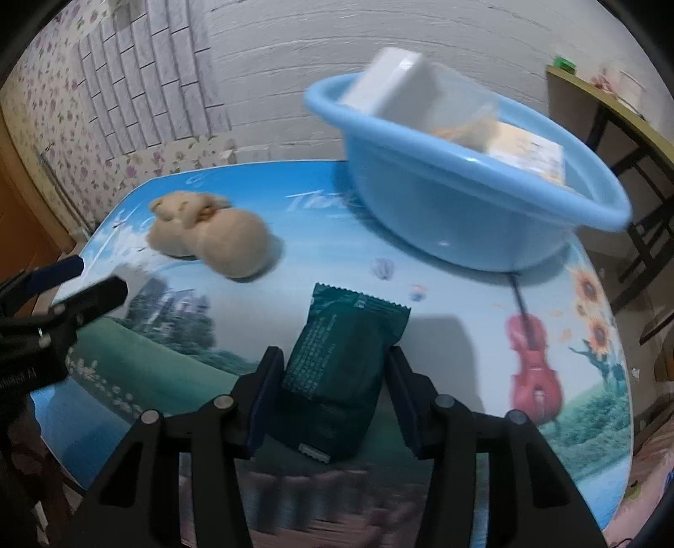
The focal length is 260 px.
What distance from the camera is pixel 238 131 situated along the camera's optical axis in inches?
24.63

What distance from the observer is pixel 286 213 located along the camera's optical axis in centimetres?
19.5

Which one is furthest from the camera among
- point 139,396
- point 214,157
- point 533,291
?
point 214,157

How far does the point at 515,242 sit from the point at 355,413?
114 mm

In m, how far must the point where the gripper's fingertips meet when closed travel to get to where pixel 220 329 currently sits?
0.07

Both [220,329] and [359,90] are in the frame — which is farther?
[220,329]

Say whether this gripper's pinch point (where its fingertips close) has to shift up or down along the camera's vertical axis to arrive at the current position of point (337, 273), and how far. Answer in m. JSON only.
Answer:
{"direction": "up", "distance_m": 0.043}

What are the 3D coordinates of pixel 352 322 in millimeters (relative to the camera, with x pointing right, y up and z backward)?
(8, -16, -106)

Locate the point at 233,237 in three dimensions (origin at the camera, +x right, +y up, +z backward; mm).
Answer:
(-54, 26, -130)

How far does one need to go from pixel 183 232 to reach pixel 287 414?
117mm

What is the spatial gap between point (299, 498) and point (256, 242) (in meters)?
0.13

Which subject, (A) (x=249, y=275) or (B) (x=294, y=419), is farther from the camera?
(A) (x=249, y=275)

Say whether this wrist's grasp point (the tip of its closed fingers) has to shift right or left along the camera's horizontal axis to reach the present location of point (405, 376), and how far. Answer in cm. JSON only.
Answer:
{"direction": "right", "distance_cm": 2.5}

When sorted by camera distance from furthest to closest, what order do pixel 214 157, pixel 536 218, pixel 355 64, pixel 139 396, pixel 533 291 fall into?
pixel 214 157 > pixel 355 64 > pixel 533 291 > pixel 139 396 > pixel 536 218

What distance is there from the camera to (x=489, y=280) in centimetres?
14.9

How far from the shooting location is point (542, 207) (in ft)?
0.23

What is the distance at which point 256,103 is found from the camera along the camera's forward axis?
1.801 ft

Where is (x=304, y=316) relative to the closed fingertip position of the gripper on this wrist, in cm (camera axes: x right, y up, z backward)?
(-1.7, 1.9, -1.1)

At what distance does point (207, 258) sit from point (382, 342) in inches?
4.21

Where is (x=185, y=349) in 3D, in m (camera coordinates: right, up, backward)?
(-0.086, -0.037, -0.129)

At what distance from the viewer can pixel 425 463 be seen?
0.09 meters

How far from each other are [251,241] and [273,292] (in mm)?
33

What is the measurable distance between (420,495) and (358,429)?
46mm

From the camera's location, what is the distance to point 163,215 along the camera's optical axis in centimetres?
13.7

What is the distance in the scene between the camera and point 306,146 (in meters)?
0.66

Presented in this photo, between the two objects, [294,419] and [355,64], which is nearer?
[294,419]

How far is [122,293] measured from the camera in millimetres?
106
